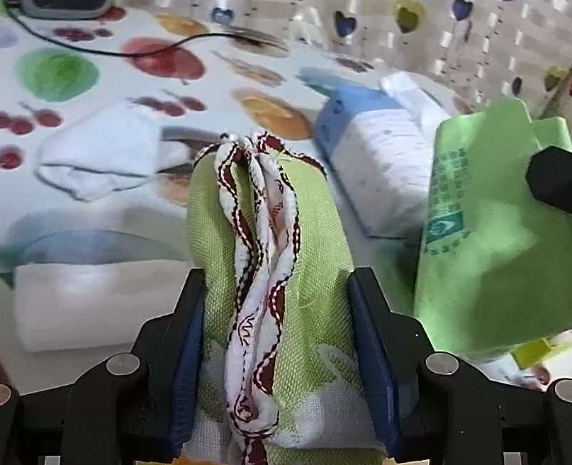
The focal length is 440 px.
camera range to pixel <63, 237>	244 mm
front-most of pixel <270, 267>, pixel <0, 139>	pixel <270, 267>
dist pixel <77, 393> to pixel <63, 237>	200 mm
pixel <66, 3> to pixel <517, 343> depth separation	254 mm
z offset pixel <372, 118> from pixel <77, 393>	277 mm
